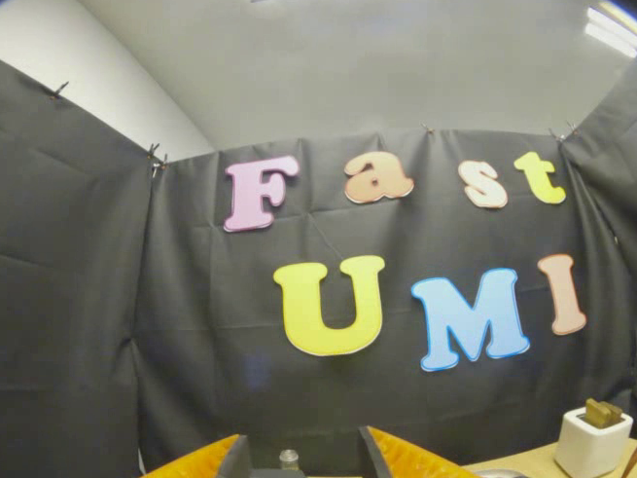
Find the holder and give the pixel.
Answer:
(591, 446)

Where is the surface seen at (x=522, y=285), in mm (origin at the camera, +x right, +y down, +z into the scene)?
(750, 165, 949)

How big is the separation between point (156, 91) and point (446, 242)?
368.9 cm

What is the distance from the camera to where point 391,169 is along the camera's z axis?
126.2 centimetres

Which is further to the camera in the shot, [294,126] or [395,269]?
[294,126]

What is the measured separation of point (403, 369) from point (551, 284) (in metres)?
0.691

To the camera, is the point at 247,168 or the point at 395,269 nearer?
the point at 395,269

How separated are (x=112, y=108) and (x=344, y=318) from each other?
9.674 feet

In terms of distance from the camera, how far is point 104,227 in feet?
3.402

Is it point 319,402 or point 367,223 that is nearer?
point 319,402

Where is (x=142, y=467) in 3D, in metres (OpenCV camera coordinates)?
(-0.690, 0.986, 0.743)

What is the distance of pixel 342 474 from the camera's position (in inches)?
29.75

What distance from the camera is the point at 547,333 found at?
86.0 centimetres

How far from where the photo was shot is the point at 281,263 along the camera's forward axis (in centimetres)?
111.4

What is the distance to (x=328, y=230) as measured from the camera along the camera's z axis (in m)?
1.159

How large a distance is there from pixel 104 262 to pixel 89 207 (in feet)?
0.863

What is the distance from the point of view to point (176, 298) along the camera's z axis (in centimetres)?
107.6

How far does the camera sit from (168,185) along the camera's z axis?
1.396m
